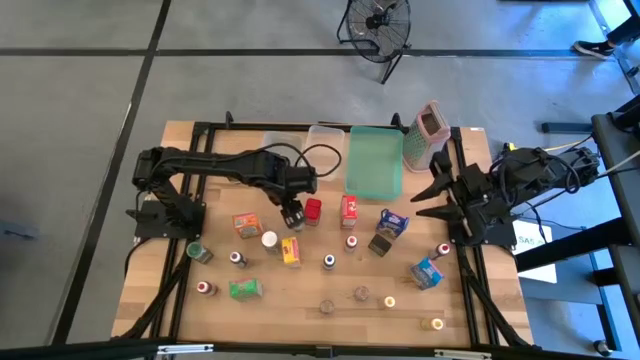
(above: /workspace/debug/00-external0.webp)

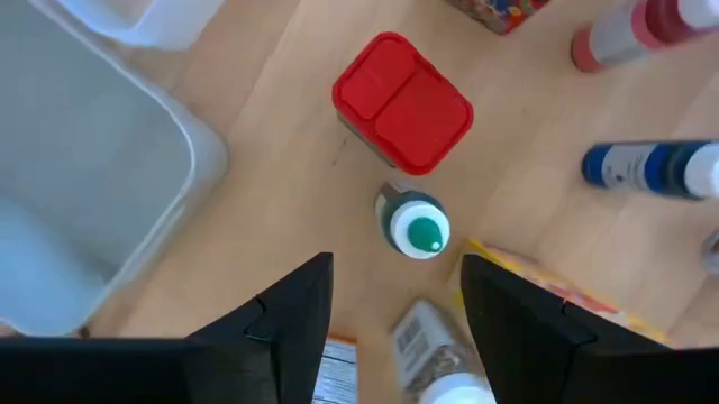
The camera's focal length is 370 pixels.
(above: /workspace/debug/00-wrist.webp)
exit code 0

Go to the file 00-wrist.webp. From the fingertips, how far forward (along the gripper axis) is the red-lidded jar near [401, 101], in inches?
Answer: 4 inches.
